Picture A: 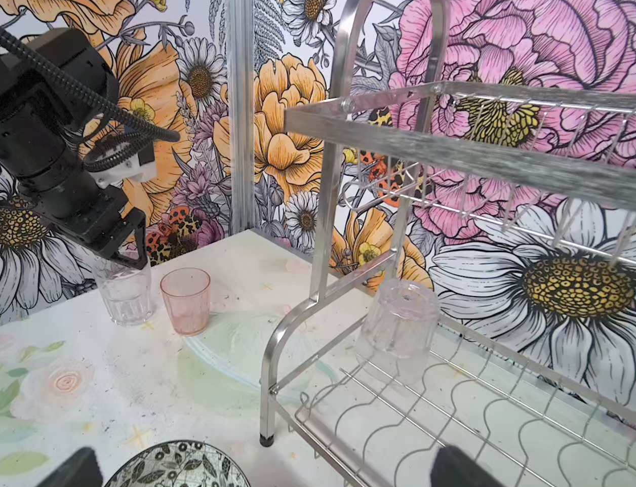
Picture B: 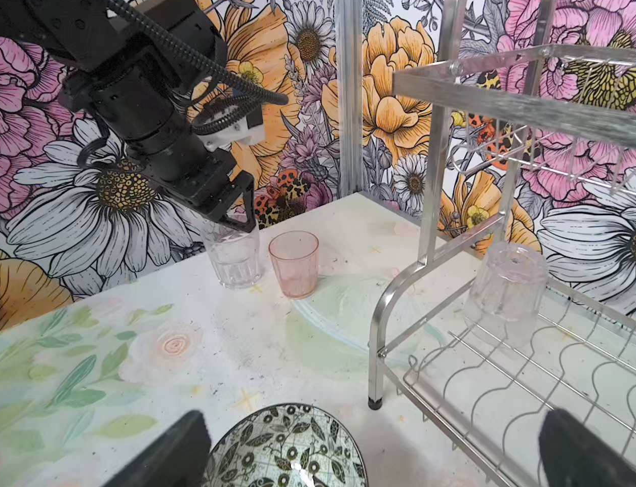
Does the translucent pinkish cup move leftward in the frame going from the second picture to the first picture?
yes
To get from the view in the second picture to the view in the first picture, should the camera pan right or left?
right
